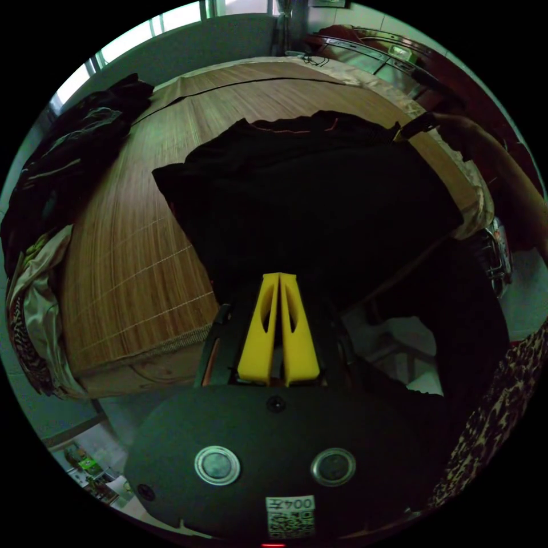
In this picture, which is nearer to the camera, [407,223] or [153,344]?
[153,344]

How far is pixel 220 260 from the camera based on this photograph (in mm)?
189

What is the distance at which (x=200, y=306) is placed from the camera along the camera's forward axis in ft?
0.604

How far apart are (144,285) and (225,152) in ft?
0.846

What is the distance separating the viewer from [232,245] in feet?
0.632

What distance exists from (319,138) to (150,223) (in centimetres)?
35.4

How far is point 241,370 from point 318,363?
3.5 centimetres

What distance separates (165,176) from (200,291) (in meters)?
0.214

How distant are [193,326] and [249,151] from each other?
29.3cm

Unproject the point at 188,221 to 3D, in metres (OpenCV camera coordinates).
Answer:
(-0.123, -0.081, 0.197)

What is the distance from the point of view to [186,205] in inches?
7.92

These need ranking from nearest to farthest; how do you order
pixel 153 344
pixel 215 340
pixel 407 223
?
pixel 215 340 < pixel 153 344 < pixel 407 223

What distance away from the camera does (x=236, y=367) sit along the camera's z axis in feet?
0.208

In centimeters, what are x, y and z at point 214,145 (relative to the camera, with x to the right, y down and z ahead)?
(-11.6, -25.3, 22.7)

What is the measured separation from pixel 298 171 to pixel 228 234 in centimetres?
15.1

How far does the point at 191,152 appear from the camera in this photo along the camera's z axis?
0.217m

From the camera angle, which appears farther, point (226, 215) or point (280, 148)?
point (280, 148)

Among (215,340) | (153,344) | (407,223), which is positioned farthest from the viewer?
(407,223)

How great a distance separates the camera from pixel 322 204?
209 millimetres

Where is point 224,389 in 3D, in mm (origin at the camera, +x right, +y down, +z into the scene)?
(-19, 40, 49)

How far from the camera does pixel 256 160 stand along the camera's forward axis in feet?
0.735

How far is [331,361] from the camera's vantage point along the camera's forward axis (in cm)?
6.5
